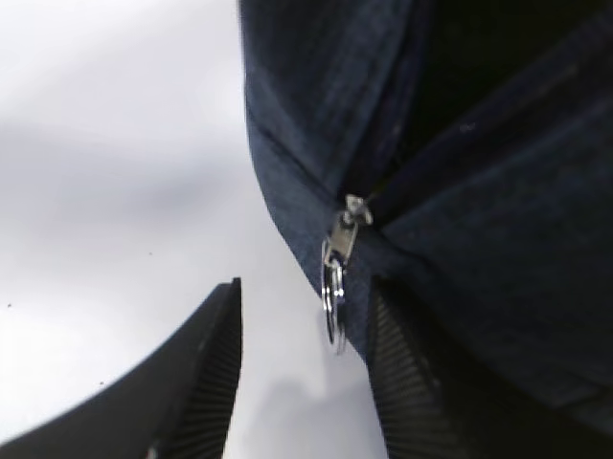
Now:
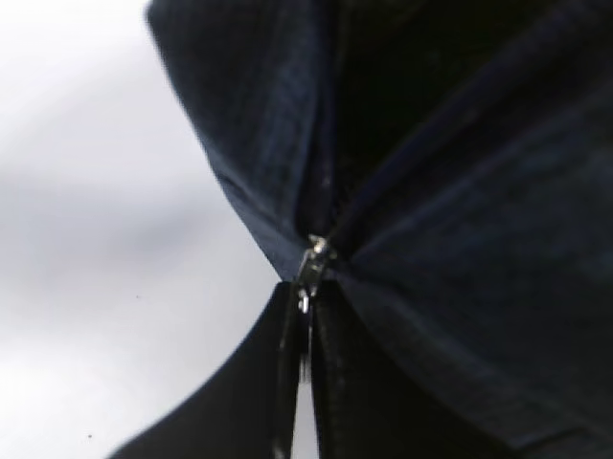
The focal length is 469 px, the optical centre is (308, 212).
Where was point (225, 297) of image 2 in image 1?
[232, 265]
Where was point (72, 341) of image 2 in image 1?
[77, 300]
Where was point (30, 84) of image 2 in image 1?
[37, 42]
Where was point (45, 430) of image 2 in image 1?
[48, 385]
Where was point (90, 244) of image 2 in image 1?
[97, 205]
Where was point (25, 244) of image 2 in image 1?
[30, 201]
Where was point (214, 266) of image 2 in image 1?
[221, 234]
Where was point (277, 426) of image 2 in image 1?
on the gripper
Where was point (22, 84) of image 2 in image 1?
[29, 42]
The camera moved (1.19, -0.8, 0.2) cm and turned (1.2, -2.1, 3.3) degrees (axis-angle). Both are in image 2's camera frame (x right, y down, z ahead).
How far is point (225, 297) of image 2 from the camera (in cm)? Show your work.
Same point in image 1: (232, 265)
Lens distortion: small
Without the rotation = (232, 265) rotated by (-1.2, 2.1, -3.3) degrees = (253, 278)
Disparity in x = 253 − 225 = 28 px
Pixels from centre = 253 − 308 = -55 px
Depth = (focal length × move right − pixels from centre × move ahead) / disparity = (469 × 1.19 − (-55) × 0.2) / 28 = (558.11 − (-11)) / 28 = 569.11 / 28 = 20.3 cm
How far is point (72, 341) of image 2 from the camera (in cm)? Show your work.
Same point in image 1: (77, 300)
Lens distortion: small
Without the rotation = (77, 300) rotated by (-1.2, 2.1, -3.3) degrees = (103, 321)
Disparity in x = 103 − 72 = 31 px
Pixels from centre = 103 − 308 = -205 px
Depth = (focal length × move right − pixels from centre × move ahead) / disparity = (469 × 1.19 − (-205) × 0.2) / 31 = (558.11 − (-41)) / 31 = 599.11 / 31 = 19.3 cm
